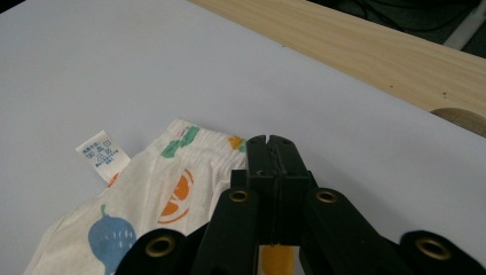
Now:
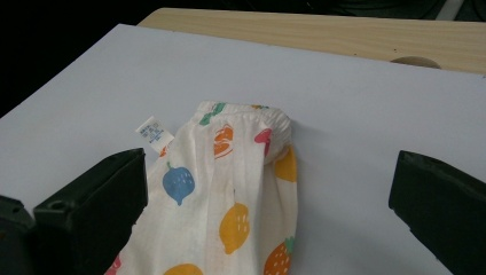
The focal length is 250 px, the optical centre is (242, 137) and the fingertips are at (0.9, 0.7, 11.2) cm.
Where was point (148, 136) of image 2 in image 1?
[94, 158]
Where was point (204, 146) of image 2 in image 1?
[161, 193]
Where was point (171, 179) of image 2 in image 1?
[102, 232]
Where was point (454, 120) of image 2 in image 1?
out of view
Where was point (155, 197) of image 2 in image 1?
[73, 255]
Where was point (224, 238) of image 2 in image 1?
out of view
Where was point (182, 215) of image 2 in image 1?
out of view
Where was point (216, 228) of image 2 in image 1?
out of view
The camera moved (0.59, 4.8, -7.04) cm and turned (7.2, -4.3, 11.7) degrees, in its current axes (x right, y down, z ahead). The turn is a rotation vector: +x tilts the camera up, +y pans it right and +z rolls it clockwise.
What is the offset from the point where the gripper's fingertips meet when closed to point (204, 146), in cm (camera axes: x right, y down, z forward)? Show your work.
Same point in image 1: (161, 193)
Lens distortion: small
Without the rotation = (161, 193) rotated by (-7.2, 4.3, -11.7) degrees = (195, 239)
Disparity in y = 239 - 146 = 93 px
Pixels from centre = 239 - 137 = 102 px
Depth = (focal length * move down - pixels from centre * move ahead) / disparity = (250 * 4.8 - 102 * (-7.04)) / 93 = (1200 - (-718.08)) / 93 = 1918.08 / 93 = 20.6 cm
Right of the camera = (x - centre x) * depth / focal length = (204 - 242) * 20.6 / 250 = -3.1 cm
Down from the camera = (y - centre y) * depth / focal length = (146 - 137) * 20.6 / 250 = 0.7 cm
Offset = (right, down, depth) - fingertips = (-3.1, 0.7, 20.6) - (0.9, 0.7, 11.2) = (-4.0, 0.0, 9.4) cm
Between the fingers? no
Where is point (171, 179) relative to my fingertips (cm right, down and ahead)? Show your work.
Same point in image 1: (102, 232)
Lens distortion: small
Without the rotation = (102, 232) rotated by (-7.2, 4.3, -11.7) degrees = (143, 291)
Disparity in y = 291 - 179 = 112 px
Pixels from centre = 291 - 137 = 154 px
Depth = (focal length * move down - pixels from centre * move ahead) / disparity = (250 * 4.8 - 154 * (-7.04)) / 112 = (1200 - (-1084.16)) / 112 = 2284.16 / 112 = 20.4 cm
Right of the camera = (x - centre x) * depth / focal length = (171 - 242) * 20.4 / 250 = -5.8 cm
Down from the camera = (y - centre y) * depth / focal length = (179 - 137) * 20.4 / 250 = 3.4 cm
Offset = (right, down, depth) - fingertips = (-5.8, 3.4, 20.4) - (0.9, 0.7, 11.2) = (-6.7, 2.7, 9.2) cm
Between the fingers? no
